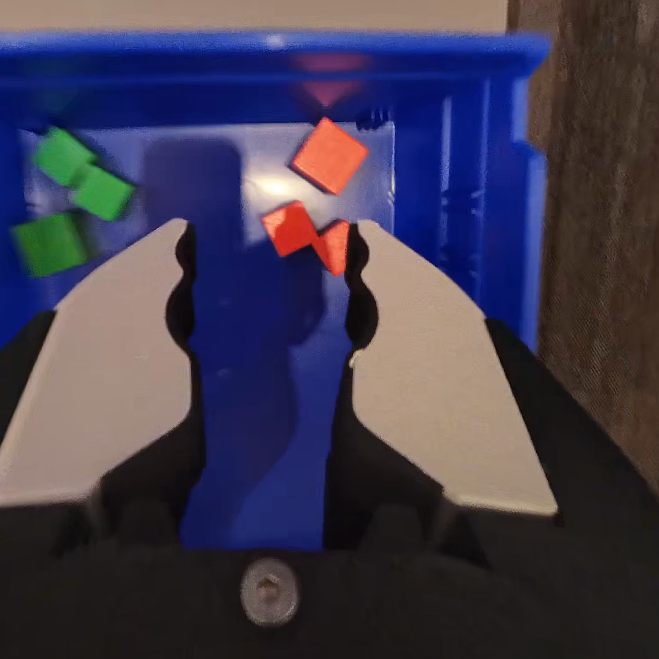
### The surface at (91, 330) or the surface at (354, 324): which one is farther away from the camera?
surface at (354, 324)

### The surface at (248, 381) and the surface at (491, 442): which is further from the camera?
surface at (248, 381)

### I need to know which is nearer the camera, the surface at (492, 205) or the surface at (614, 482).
surface at (614, 482)

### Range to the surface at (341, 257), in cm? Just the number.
23.1

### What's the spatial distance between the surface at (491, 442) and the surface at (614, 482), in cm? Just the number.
1.6

